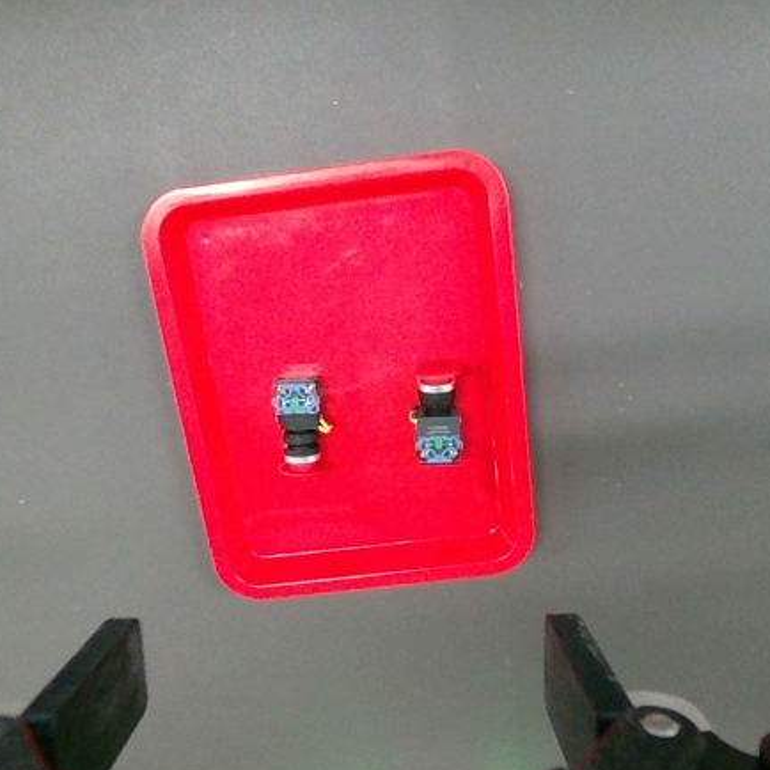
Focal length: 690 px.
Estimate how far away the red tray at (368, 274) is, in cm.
54.8
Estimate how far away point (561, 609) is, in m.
0.609
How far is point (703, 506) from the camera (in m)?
0.579
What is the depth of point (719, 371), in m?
0.546
